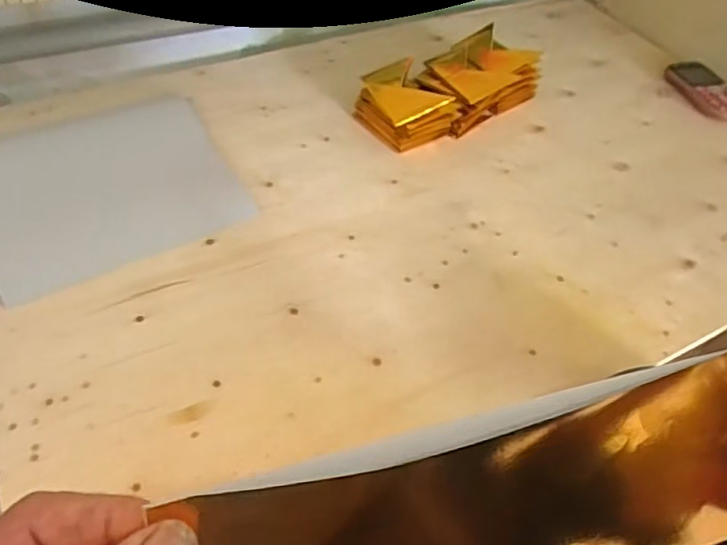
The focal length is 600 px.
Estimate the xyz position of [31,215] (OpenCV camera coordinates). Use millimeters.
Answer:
(-336, -58, 608)

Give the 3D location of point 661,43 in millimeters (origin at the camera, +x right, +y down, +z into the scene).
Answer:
(496, -382, 1004)

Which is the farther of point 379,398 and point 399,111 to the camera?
point 399,111

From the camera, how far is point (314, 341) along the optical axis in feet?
1.762

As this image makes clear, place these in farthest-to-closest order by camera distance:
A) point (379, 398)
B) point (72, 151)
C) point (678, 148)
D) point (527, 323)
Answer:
1. point (678, 148)
2. point (72, 151)
3. point (527, 323)
4. point (379, 398)

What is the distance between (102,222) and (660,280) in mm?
581

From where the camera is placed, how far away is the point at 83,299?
0.555m

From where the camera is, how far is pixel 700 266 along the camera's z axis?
64.7cm

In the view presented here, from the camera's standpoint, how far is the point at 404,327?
556 millimetres

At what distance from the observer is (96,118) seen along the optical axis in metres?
0.737

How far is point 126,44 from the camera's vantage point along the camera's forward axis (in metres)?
0.815

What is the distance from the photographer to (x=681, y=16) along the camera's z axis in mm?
966

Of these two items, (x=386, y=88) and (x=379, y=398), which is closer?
(x=379, y=398)

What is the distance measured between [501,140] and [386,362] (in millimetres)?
379

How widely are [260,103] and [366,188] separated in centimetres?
21.2

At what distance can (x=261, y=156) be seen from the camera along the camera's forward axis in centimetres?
71.0

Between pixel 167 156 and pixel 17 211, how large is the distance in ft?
0.549

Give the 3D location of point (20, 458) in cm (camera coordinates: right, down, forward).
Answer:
(-25.5, 13.8, 44.8)

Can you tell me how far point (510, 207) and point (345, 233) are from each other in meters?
0.197

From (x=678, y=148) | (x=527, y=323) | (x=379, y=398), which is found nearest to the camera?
(x=379, y=398)

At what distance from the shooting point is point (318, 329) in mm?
546

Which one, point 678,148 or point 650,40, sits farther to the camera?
point 650,40

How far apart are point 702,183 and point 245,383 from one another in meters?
0.607
